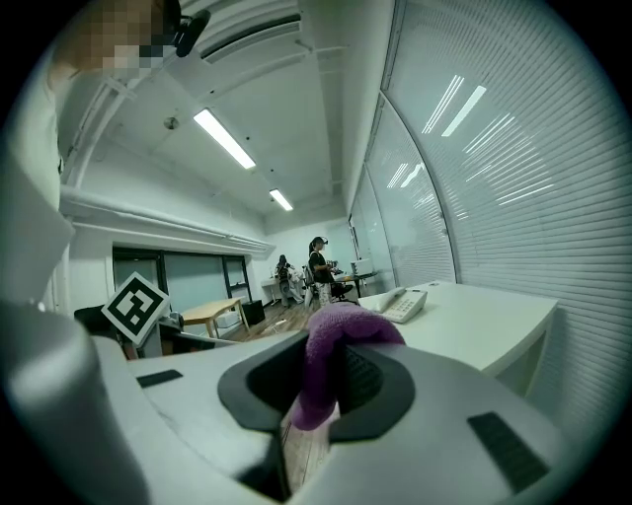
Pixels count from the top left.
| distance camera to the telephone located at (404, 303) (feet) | 1.8 |
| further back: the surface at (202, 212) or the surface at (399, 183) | surface at (202, 212) |
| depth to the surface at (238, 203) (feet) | 13.1 |
